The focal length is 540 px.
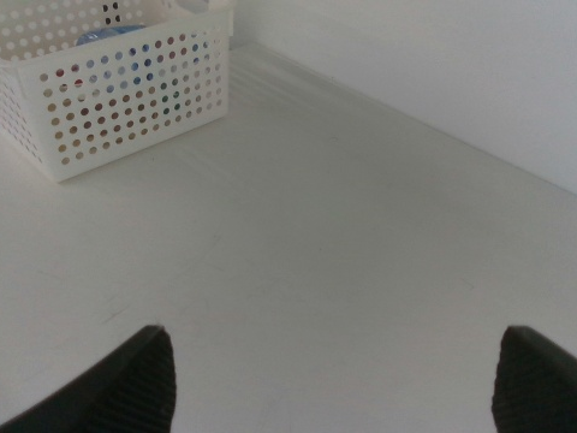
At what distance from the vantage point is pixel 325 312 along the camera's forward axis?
462 millimetres

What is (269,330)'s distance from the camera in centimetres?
44.8

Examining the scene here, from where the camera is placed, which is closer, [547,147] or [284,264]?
[284,264]

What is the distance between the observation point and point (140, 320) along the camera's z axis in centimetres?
45.5

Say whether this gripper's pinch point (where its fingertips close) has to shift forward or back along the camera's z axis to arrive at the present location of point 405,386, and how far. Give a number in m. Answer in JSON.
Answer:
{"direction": "forward", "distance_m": 0.288}

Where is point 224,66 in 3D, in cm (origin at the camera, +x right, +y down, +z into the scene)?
(-7.9, -18.3, 67.1)

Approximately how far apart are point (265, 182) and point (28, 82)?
9.71 inches

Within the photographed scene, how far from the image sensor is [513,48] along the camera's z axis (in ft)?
1.873

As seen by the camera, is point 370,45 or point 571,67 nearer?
point 571,67

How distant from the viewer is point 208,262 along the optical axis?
0.507 m

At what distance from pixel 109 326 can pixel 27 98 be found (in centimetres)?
22.7

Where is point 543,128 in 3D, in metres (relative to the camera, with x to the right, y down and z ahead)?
(0.280, -0.097, 0.589)

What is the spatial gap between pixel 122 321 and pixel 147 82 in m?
0.274

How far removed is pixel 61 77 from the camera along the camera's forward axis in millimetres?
523

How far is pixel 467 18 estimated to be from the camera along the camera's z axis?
1.957ft

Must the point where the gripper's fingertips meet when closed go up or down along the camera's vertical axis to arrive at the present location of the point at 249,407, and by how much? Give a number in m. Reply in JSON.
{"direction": "down", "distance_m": 0.106}

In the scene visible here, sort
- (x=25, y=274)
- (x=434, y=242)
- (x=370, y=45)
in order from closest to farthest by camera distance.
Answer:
(x=25, y=274) → (x=434, y=242) → (x=370, y=45)

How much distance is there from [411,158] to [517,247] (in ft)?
0.572

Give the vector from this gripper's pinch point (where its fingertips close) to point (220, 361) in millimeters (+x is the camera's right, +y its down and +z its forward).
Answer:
(-64, 80, 306)

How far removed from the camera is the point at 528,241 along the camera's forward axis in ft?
1.746

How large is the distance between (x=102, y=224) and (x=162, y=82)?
0.176 m

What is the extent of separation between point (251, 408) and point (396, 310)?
0.149 m

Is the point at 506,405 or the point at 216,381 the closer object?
the point at 506,405

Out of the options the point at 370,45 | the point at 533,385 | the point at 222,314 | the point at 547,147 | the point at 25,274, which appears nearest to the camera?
the point at 533,385

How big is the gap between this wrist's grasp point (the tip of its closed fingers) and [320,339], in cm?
32.9

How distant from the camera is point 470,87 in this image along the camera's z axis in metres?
0.633

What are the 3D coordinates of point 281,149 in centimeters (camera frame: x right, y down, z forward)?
(-0.8, -8.1, 65.7)
